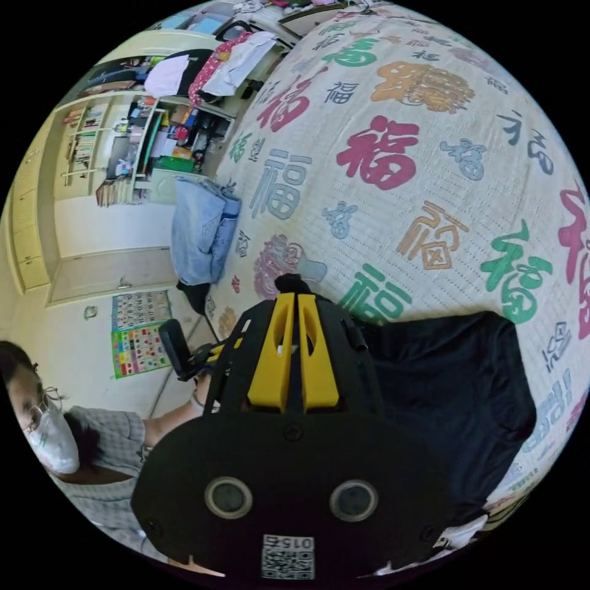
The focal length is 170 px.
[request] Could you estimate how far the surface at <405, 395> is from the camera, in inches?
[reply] 6.1
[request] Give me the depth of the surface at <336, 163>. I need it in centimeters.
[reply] 17.9
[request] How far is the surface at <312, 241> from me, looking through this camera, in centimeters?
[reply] 22.6
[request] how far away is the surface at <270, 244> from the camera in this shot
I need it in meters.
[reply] 0.286
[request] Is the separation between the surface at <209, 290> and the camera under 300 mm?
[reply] no
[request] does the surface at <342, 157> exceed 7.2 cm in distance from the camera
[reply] yes
